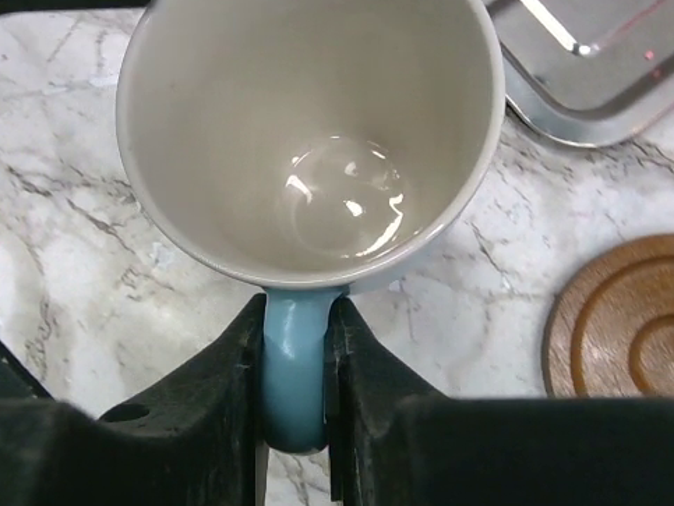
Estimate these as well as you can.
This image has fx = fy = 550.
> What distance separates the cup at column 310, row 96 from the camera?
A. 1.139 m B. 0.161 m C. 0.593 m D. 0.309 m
B
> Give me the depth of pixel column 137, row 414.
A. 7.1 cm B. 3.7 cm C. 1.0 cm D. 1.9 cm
A
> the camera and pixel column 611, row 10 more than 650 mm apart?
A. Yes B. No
B
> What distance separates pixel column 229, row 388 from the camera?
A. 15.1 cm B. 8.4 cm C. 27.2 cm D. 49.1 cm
B
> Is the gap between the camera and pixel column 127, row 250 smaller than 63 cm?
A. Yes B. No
A
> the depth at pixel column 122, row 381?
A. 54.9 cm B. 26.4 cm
B
